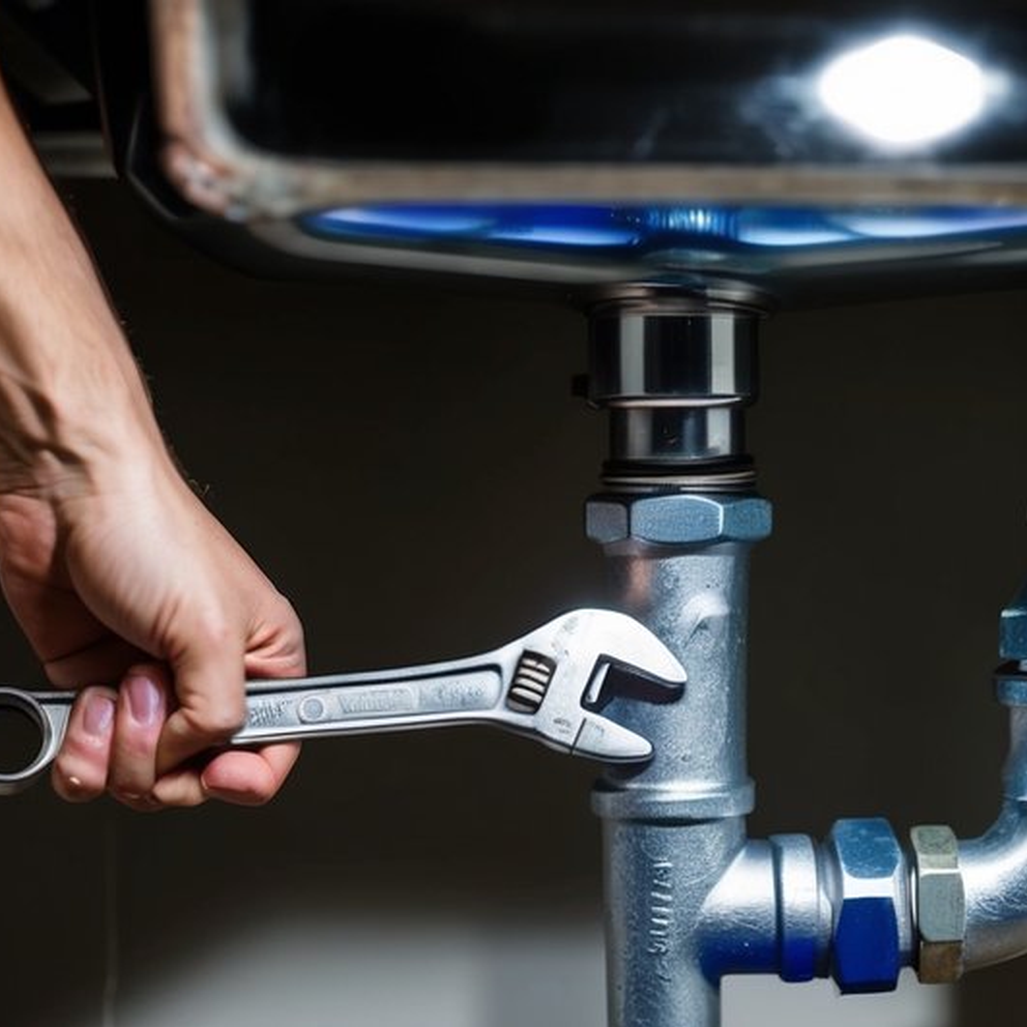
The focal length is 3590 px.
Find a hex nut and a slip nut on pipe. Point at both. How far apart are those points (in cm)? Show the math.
Hex nut: at (677, 517), depth ≈ 117.3 cm
Slip nut on pipe: at (938, 904), depth ≈ 120.1 cm
Offset across the image ≈ 15.5 cm
Depth offset = 120.1 − 117.3 = 2.8 cm
Distance = √(offset across the image² + depth offset²) = √(15.5² + 2.8²) = 15.8 cm
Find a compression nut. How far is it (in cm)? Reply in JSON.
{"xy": [869, 906], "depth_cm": 119.4}
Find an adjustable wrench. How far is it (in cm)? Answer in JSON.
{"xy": [401, 695], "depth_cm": 115.7}
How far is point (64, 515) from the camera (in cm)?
109.3
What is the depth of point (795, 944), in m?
1.196
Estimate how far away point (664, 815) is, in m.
1.182
